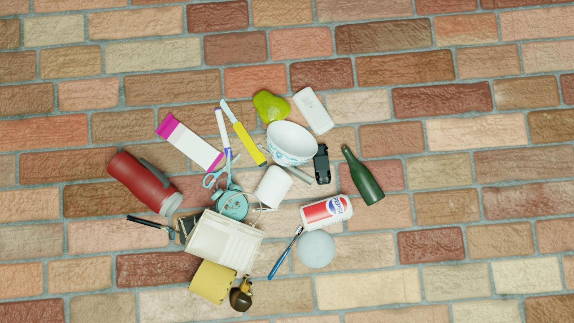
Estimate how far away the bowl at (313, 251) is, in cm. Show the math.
Edges: (296, 248), (335, 248)
Actual size parallel to the image plane ≈ 10.5 cm
Size in the image = 335 - 296 = 39 px
Focal length ≈ 410 px
Distance = focal length × actual size / size in the image = 410 × 10.5 / 39 = 110.4 cm
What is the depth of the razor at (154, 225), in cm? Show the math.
Edges: (127, 215), (174, 237)
Actual size parallel to the image plane ≈ 14.1 cm
Size in the image = √((174 - 127)² + (237 - 215)²) = 52 px
Distance = focal length × actual size / size in the image = 410 × 14.1 / 52 = 111.2 cm
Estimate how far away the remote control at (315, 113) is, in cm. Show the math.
Edges: (299, 90), (326, 131)
Actual size parallel to the image plane ≈ 13.7 cm
Size in the image = √((326 - 299)² + (131 - 90)²) = 49 px
Distance = focal length × actual size / size in the image = 410 × 13.7 / 49 = 114.6 cm
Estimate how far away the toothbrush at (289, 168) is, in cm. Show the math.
Edges: (257, 147), (313, 182)
Actual size parallel to the image plane ≈ 18.3 cm
Size in the image = √((313 - 257)² + (182 - 147)²) = 66 px
Distance = focal length × actual size / size in the image = 410 × 18.3 / 66 = 113.7 cm
